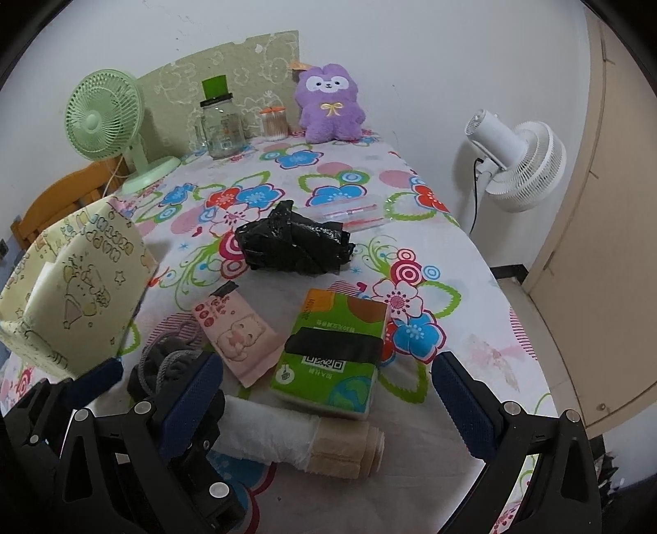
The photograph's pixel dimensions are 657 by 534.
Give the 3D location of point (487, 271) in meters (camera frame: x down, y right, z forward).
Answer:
(-0.009, 0.147, 0.198)

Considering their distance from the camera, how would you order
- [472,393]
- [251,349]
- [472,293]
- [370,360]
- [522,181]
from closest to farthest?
[472,393] < [370,360] < [251,349] < [472,293] < [522,181]

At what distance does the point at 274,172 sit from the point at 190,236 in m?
0.174

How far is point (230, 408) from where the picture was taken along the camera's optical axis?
0.398 feet

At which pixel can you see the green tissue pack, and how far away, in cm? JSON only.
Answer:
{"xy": [337, 353], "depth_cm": 13.5}

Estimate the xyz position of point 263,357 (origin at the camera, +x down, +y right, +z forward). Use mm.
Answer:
(49, -41, 154)

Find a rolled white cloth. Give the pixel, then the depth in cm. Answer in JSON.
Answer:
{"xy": [304, 440], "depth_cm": 10.9}

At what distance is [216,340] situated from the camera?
0.162 meters

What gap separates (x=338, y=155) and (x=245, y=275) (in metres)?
0.297

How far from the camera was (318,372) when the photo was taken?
5.05 inches

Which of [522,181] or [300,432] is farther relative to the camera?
[522,181]

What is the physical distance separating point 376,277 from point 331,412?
116mm

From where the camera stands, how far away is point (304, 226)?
19.2 cm

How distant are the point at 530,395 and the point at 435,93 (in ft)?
2.341

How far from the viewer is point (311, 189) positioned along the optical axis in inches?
12.42

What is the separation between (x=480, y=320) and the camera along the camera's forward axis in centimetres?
16.6

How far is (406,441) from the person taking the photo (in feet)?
0.383

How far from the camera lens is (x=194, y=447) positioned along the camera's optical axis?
7.9 cm

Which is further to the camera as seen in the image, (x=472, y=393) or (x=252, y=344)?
(x=252, y=344)
